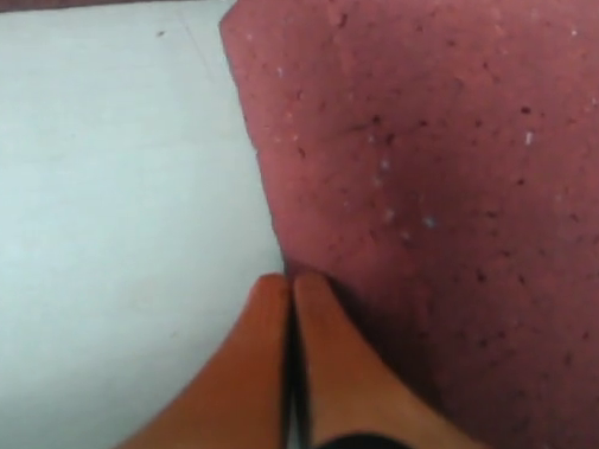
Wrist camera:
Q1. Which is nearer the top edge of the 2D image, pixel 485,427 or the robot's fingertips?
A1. The robot's fingertips.

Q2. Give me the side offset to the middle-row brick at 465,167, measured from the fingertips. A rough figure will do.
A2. 0.03 m to the right.

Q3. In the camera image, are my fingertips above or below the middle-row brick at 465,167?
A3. Below.

